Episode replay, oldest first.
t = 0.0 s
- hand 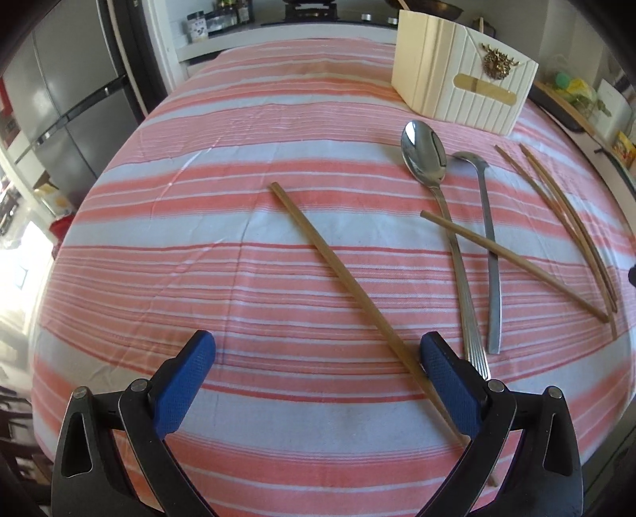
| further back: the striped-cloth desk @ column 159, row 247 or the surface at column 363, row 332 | The striped-cloth desk @ column 159, row 247. |
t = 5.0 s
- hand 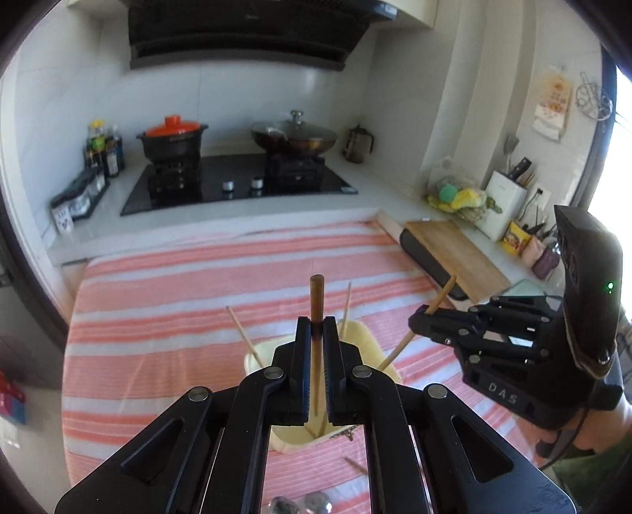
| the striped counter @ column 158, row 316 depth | 38 centimeters. |
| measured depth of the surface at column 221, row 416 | 6 centimeters. |
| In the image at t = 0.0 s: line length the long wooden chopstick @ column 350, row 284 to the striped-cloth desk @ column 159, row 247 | 13 centimeters. |
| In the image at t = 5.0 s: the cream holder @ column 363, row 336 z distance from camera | 31 centimeters. |
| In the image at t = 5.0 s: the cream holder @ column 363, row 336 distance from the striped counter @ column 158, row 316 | 37 centimeters. |
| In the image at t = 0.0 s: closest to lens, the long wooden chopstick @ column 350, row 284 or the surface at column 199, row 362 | The surface at column 199, row 362. |
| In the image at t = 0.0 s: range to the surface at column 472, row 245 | 14 centimeters. |
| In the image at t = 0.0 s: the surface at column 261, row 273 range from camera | 13 centimeters. |
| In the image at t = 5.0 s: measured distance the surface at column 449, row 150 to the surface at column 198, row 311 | 102 centimeters. |
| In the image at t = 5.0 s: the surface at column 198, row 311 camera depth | 42 centimeters. |
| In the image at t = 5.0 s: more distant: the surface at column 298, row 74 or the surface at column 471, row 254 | The surface at column 298, row 74. |
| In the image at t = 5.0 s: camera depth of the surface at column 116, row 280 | 42 centimeters. |
